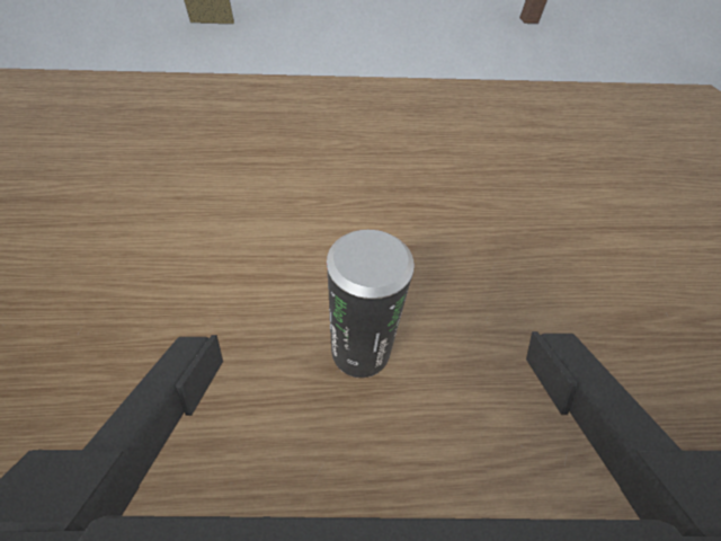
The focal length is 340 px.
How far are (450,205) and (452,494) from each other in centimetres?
31.4

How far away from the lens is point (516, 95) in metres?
0.633

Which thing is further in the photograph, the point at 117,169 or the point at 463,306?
the point at 117,169

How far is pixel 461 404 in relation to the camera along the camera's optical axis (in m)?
0.287

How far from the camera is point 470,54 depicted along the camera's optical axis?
2.327 meters

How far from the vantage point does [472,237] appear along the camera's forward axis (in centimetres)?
40.6

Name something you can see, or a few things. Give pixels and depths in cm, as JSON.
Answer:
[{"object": "can", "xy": [366, 299], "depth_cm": 19.4}]

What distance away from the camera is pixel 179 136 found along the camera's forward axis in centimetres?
50.4

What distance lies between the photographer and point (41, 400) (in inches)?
10.78

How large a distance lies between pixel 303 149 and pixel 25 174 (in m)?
0.355

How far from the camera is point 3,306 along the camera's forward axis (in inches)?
12.73

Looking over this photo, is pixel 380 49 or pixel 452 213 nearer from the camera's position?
pixel 452 213

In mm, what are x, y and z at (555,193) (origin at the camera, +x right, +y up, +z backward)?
(264, 104, -463)

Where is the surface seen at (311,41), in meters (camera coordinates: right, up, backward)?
(-0.335, 1.567, -2.345)

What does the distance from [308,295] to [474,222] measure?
0.224 metres

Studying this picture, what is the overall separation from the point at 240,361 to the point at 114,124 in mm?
453

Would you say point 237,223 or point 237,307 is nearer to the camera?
point 237,307

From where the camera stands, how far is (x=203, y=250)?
37.5 centimetres
